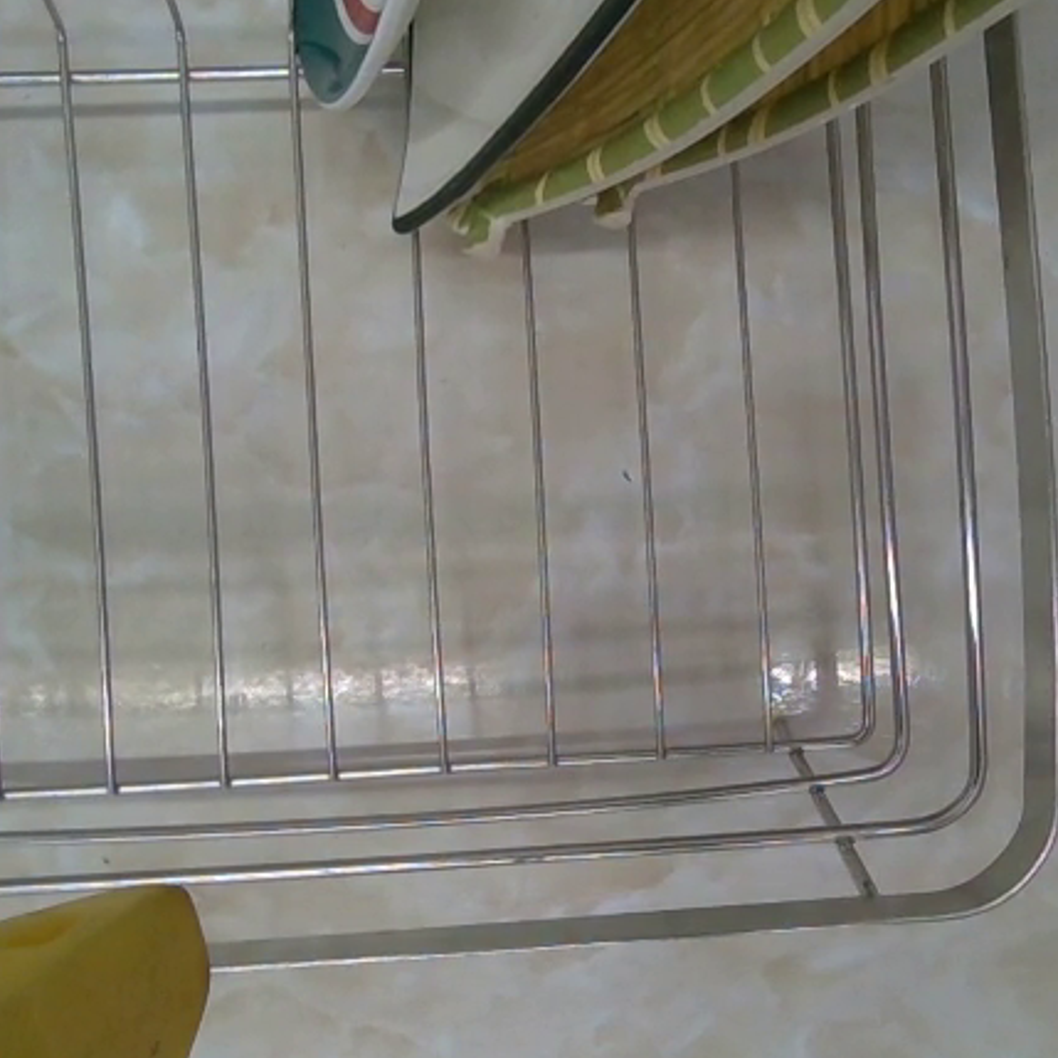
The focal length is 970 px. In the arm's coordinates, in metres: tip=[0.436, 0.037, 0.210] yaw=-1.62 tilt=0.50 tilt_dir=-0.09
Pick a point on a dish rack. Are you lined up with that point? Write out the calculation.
Dish rack: pixel (686, 755)
Going straight down, the gripper lands at: (657, 715)
Offset right in the picture: about 0.009 m
Offset up in the picture: about -0.012 m
Picture right, in the arm's axes = (cos(yaw), sin(yaw)) = (cos(-1.62), sin(-1.62)) = (-0.049, -0.999)
Picture up, in the arm's axes = (-sin(yaw), cos(yaw)) = (0.999, -0.049)
Move = offset right * picture right + offset up * picture up = 0.009 * (-0.049, -0.999) + (-0.012) * (0.999, -0.049) = (-0.012, -0.008) m
Target = tip + move = (0.436, 0.037) + (-0.012, -0.008) = (0.424, 0.029) m
Distance to move = sqrt((-0.012)^2 + (-0.008)^2) = 0.014 m
Lined up (within 0.02 m)? 0.014 < 0.02, so yes
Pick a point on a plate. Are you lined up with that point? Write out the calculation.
Plate: pixel (353, 13)
Going straight down, the gripper lands at: (657, 715)
Offset right in the picture: about -0.070 m
Offset up in the picture: about 0.167 m
Picture right, in the arm's axes = (cos(yaw), sin(yaw)) = (cos(-1.62), sin(-1.62)) = (-0.049, -0.999)
Picture up, in the arm's axes = (-sin(yaw), cos(yaw)) = (0.999, -0.049)
Move = offset right * picture right + offset up * picture up = -0.070 * (-0.049, -0.999) + 0.167 * (0.999, -0.049) = (0.170, 0.062) m
Target = tip + move = (0.436, 0.037) + (0.170, 0.062) = (0.606, 0.099) m
Distance to move = sqrt(0.170^2 + 0.062^2) = 0.181 m
Lined up (within 0.02 m)? 0.181 >= 0.02, so no
